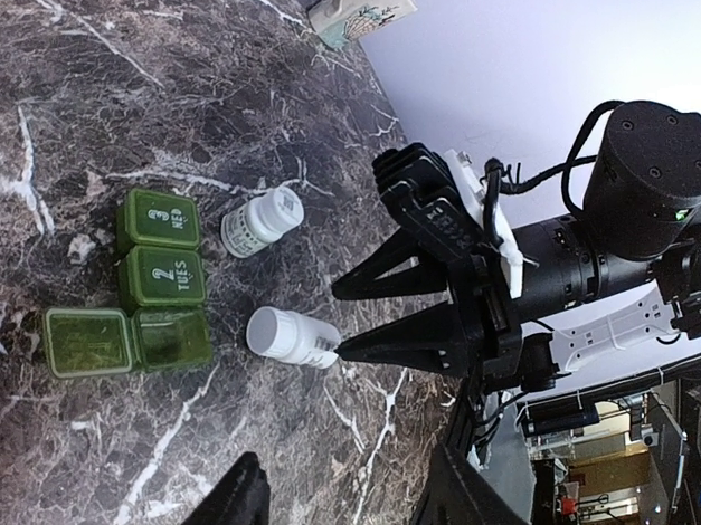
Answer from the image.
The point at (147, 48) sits 215 mm from the camera.
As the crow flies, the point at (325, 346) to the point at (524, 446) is 813 mm.
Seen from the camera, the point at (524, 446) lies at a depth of 798 mm.
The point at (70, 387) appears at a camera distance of 129 mm.
